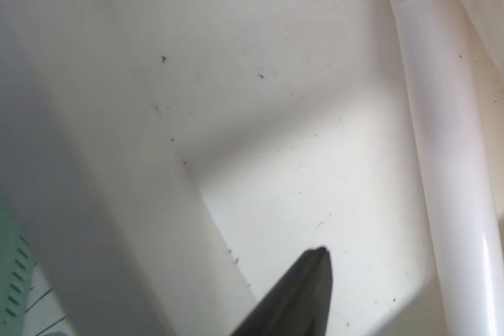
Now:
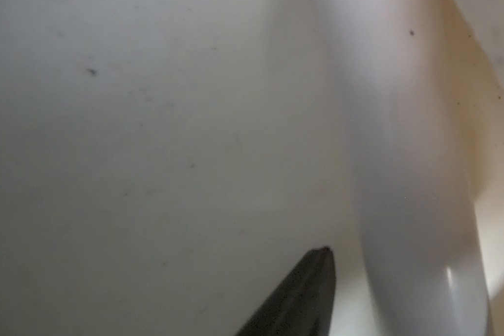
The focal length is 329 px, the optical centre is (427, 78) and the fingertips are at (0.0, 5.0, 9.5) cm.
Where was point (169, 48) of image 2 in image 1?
[306, 62]
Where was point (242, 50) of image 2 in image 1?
[348, 64]
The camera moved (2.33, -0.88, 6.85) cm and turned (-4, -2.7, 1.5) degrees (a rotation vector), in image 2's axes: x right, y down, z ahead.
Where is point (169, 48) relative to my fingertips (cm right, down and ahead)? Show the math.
In image 1: (306, 62)
Lens distortion: small
Corrected for the turn = (306, 62) rotated by (4, 2.7, -1.5) degrees = (322, 42)
Disparity in x = 322 - 169 = 153 px
Pixels from centre = 322 - 427 = -105 px
Depth = (focal length * move right - pixels from centre * move ahead) / disparity = (329 * 2.33 - (-105) * 6.85) / 153 = (766.57 - (-719.25)) / 153 = 1485.82 / 153 = 9.7 cm
Right of the camera = (x - centre x) * depth / focal length = (169 - 427) * 9.7 / 329 = -7.6 cm
Down from the camera = (y - centre y) * depth / focal length = (48 - 78) * 9.7 / 329 = -0.9 cm
Offset = (right, down, depth) - fingertips = (-7.6, -0.9, 9.7) - (0.0, 5.0, 9.5) = (-7.6, -5.9, 0.2) cm
Is that point where the fingertips would close? no
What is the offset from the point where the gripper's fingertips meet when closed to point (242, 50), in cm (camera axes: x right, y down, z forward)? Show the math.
In image 1: (348, 64)
Lens distortion: small
Corrected for the turn = (348, 64) rotated by (4, 2.7, -1.5) degrees = (363, 43)
Disparity in x = 363 - 242 = 121 px
Pixels from centre = 363 - 427 = -64 px
Depth = (focal length * move right - pixels from centre * move ahead) / disparity = (329 * 2.33 - (-64) * 6.85) / 121 = (766.57 - (-438.4)) / 121 = 1204.97 / 121 = 10.0 cm
Right of the camera = (x - centre x) * depth / focal length = (242 - 427) * 10.0 / 329 = -5.6 cm
Down from the camera = (y - centre y) * depth / focal length = (50 - 78) * 10.0 / 329 = -0.9 cm
Offset = (right, down, depth) - fingertips = (-5.6, -0.9, 10.0) - (0.0, 5.0, 9.5) = (-5.6, -5.9, 0.5) cm
Is that point where the fingertips would close? no
